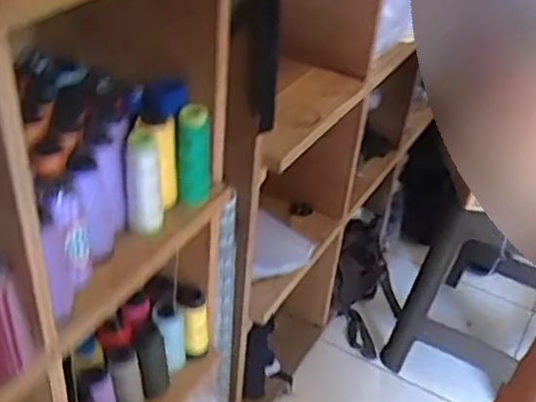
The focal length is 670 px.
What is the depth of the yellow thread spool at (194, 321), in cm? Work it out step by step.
Edge pixels: (188, 284), (201, 356)
Actual size ≈ 10.8 cm
Size in pixels = √((201 − 188)² + (356 − 284)²) = 73 px
Distance from the camera = focal length × actual size / size in pixels = 670 × 10.8 / 73 = 99.1 cm
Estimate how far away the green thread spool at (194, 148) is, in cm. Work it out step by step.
Edge pixels: (194, 103), (193, 207)
Actual size ≈ 12.3 cm
Size in pixels = √((194 − 193)² + (207 − 103)²) = 104 px
Distance from the camera = focal length × actual size / size in pixels = 670 × 12.3 / 104 = 79.2 cm
